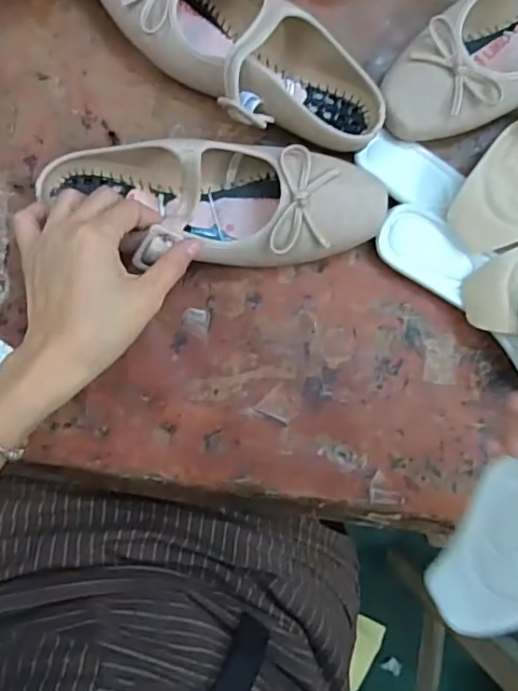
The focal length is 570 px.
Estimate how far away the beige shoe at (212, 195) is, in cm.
40.5
